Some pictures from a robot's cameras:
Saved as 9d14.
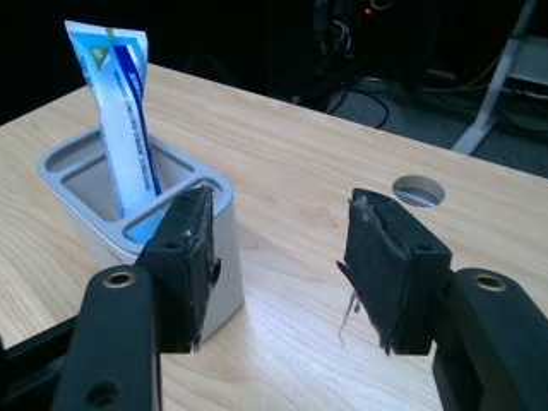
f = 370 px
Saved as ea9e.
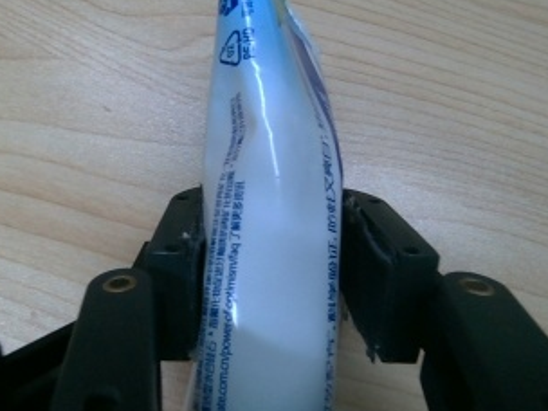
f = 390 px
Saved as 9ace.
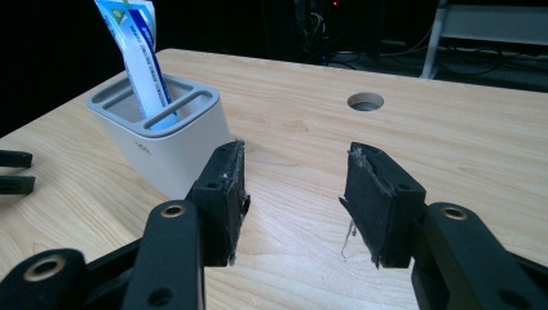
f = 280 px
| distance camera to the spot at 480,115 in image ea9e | 13.1 cm |
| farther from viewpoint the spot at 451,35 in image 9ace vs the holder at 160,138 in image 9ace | the spot at 451,35 in image 9ace |
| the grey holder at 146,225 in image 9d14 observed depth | 21.4 cm |
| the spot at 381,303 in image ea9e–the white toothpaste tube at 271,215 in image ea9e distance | 2.7 cm |
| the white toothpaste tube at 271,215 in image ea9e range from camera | 7.0 cm |
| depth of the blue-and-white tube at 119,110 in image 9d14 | 22.5 cm |
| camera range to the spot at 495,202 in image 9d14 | 37.0 cm |
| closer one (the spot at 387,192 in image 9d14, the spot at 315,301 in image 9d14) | the spot at 315,301 in image 9d14 |
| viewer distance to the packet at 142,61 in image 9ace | 25.5 cm |
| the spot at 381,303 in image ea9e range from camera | 7.4 cm |
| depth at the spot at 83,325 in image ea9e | 5.6 cm |
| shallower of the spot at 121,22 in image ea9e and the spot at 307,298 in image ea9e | the spot at 307,298 in image ea9e |
